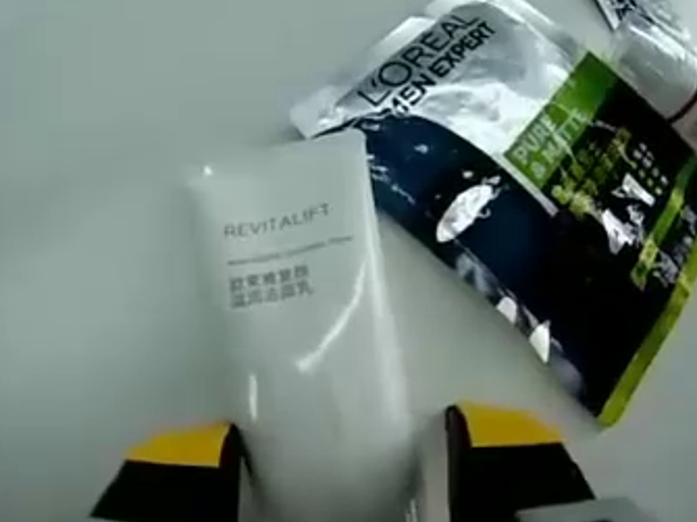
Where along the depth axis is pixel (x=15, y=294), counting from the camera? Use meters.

0.133 meters.

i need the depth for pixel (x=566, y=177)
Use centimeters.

14.2 centimeters.

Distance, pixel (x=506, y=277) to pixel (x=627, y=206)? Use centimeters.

6.0 centimeters.

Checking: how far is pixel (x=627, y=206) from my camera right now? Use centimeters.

14.1 centimeters.

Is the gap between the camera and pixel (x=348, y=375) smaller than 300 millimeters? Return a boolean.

True

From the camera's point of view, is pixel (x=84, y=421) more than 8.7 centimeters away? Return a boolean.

True

